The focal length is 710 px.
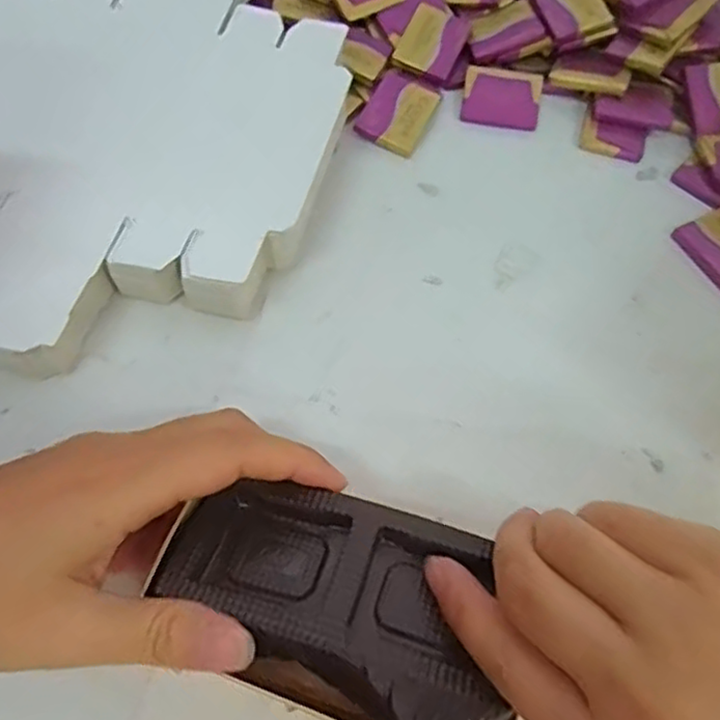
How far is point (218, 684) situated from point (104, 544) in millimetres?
69

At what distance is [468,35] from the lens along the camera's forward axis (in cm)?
38.1

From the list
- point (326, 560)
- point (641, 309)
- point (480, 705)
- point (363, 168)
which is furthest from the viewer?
point (363, 168)

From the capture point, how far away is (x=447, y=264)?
32.3cm

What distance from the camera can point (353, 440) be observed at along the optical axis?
0.280m

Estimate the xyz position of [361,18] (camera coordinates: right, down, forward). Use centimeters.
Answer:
(0.1, -18.5, 38.3)

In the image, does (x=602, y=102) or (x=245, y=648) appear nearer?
(x=245, y=648)

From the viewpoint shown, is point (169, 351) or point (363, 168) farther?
point (363, 168)

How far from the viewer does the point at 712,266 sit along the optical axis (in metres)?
0.325

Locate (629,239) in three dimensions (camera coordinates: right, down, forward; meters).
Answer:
(0.127, -0.057, 0.334)

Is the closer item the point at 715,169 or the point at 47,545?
the point at 47,545

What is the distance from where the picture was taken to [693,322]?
31.1 cm

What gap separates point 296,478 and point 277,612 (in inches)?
1.60

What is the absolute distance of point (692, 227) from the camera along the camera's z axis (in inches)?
13.14

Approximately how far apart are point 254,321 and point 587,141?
195 millimetres

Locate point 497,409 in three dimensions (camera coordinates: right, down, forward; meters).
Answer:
(0.056, 0.020, 0.291)

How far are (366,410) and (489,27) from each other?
0.236 meters

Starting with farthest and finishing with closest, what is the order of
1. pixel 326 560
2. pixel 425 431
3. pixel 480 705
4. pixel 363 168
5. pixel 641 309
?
pixel 363 168 > pixel 641 309 > pixel 425 431 > pixel 326 560 > pixel 480 705

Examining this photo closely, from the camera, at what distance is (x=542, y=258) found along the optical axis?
0.328 metres

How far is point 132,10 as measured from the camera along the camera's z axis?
34.8 centimetres

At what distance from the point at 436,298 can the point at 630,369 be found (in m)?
0.088

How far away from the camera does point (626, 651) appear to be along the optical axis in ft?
0.522

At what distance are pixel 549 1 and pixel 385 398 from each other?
0.804ft
